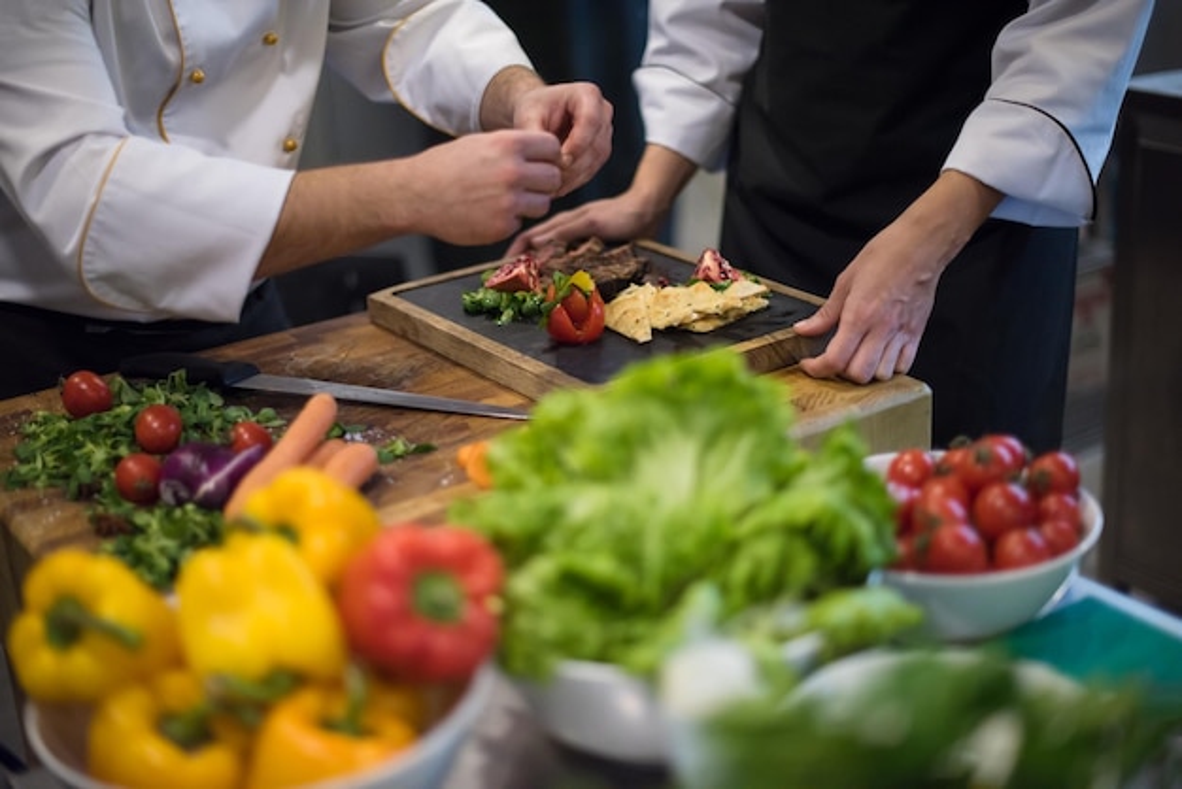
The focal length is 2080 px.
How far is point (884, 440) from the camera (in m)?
1.549
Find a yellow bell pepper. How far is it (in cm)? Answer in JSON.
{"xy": [257, 612], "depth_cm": 101.5}
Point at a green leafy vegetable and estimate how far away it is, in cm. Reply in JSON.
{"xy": [669, 508], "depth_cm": 107.9}
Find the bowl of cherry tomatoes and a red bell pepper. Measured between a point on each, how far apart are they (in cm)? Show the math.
Bowl of cherry tomatoes: at (986, 533), depth ≈ 121.2 cm
Red bell pepper: at (423, 601), depth ≈ 102.6 cm
Difference in the image plane ≈ 31.3 cm
Depth difference = 121.2 − 102.6 = 18.6 cm
Distance = √(difference in the image plane² + depth difference²) = √(31.3² + 18.6²) = 36.4 cm
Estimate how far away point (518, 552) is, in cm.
109.6
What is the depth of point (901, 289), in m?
1.621
